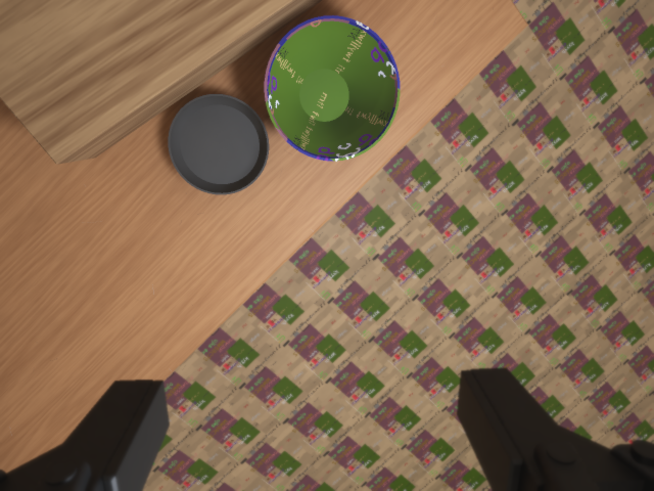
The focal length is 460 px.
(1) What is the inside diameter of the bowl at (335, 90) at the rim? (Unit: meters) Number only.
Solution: 0.086
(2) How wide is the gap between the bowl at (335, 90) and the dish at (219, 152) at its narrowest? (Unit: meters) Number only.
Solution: 0.018
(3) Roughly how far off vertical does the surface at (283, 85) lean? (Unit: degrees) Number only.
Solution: 34
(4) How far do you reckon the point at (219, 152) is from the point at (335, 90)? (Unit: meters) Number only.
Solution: 0.096
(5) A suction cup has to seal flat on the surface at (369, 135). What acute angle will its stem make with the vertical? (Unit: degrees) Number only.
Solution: 60
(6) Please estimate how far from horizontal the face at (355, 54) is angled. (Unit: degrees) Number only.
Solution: 56
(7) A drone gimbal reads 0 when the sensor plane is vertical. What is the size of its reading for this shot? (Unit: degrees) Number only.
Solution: 73
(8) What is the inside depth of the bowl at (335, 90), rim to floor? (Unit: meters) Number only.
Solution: 0.038
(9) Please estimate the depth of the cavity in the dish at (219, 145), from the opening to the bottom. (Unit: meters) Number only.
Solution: 0.010
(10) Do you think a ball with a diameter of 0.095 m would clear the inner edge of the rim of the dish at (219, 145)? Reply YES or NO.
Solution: NO.
